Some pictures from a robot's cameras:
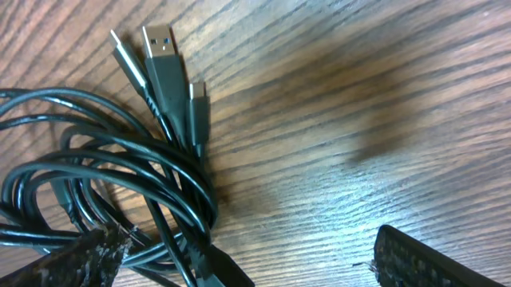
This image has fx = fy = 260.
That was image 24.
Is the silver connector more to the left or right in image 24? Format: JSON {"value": "left"}
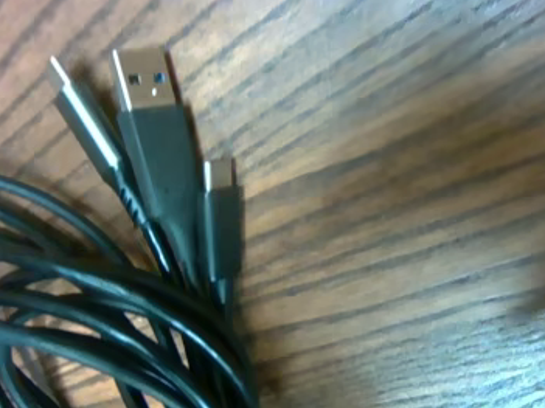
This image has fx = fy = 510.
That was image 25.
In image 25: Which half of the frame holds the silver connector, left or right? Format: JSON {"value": "left"}
